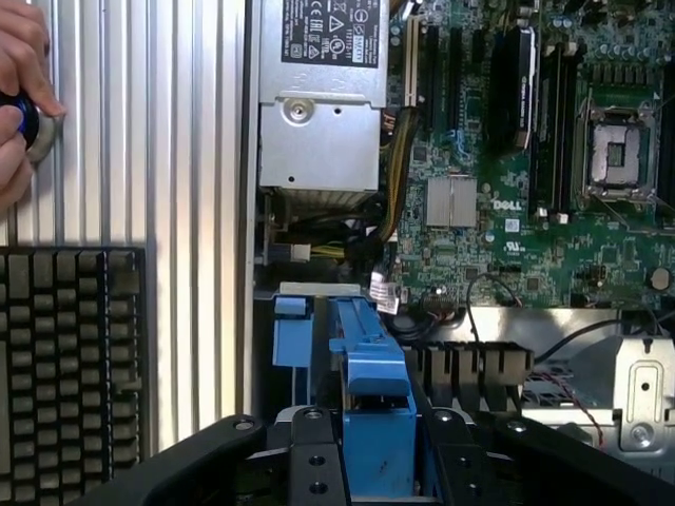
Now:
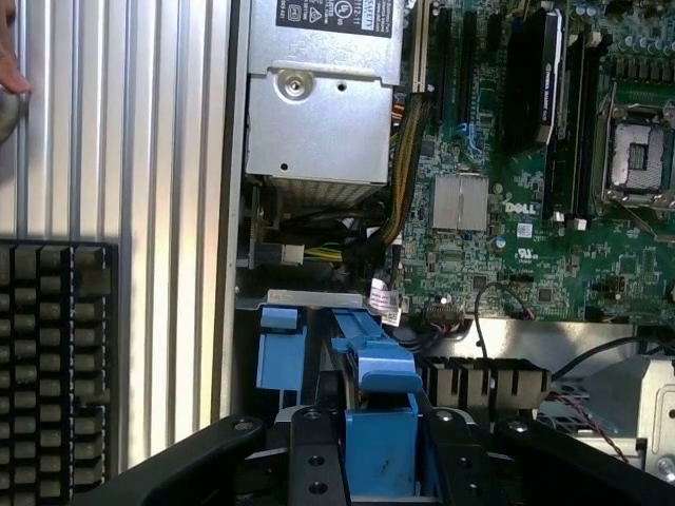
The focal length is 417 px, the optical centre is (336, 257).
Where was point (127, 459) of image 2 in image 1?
[157, 440]
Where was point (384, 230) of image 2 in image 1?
[380, 229]
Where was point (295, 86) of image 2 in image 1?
[299, 111]
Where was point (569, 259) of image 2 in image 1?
[554, 251]
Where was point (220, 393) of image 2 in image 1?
[243, 372]
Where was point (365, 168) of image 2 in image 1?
[359, 177]
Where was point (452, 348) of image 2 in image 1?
[448, 334]
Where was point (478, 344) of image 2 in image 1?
[471, 330]
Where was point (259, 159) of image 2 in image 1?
[271, 174]
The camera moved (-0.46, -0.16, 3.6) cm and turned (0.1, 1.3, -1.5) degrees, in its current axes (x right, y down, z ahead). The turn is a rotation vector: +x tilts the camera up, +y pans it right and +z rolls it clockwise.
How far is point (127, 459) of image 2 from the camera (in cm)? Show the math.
In image 1: (157, 440)
Lens distortion: small
Corrected for the turn = (157, 440) rotated by (-0.1, -1.3, 1.5) degrees = (141, 438)
Shift in y = 438 - 459 = -21 px
Pixels from centre = 438 - 257 = 181 px
Depth = (focal length * move down - pixels from centre * move ahead) / shift = (417 * (-0.16) - 181 * 3.6) / (-21) = (-66.72 - 651.6) / (-21) = -718.32 / (-21) = 34.2 cm
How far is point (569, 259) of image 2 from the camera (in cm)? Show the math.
In image 1: (554, 251)
Lens distortion: small
Corrected for the turn = (554, 251) rotated by (-0.1, -1.3, 1.5) degrees = (542, 257)
Shift in x = 542 - 569 = -27 px
Pixels from centre = 542 - 336 = 206 px
Depth = (focal length * move right - pixels from centre * move ahead) / shift = (417 * (-0.46) - 206 * 3.6) / (-27) = (-191.82 - 741.6) / (-27) = -933.42 / (-27) = 34.6 cm
